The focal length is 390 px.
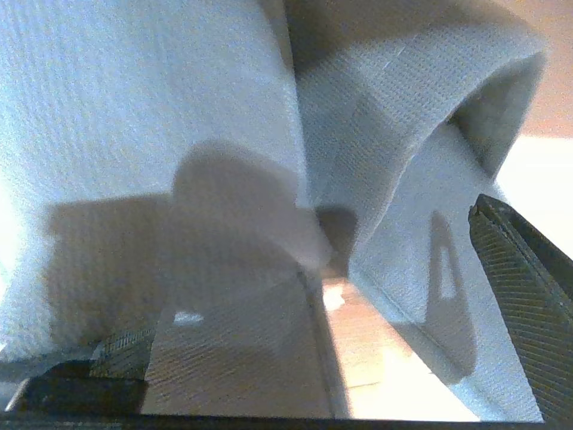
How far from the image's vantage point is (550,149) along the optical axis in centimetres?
22.4

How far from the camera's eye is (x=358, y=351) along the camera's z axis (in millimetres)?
230

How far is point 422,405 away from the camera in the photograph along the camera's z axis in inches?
9.20

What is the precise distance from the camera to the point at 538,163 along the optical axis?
0.716 ft

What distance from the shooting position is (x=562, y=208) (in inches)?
8.41

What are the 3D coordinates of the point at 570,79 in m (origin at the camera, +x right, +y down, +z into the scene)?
(0.186, -0.089, 0.248)

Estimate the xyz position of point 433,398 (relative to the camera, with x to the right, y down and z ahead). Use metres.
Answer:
(0.091, 0.114, 0.236)

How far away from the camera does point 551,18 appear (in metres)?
0.267

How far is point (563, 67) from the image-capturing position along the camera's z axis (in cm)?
25.0

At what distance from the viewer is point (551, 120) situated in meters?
0.232

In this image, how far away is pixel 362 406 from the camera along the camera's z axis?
0.225 metres
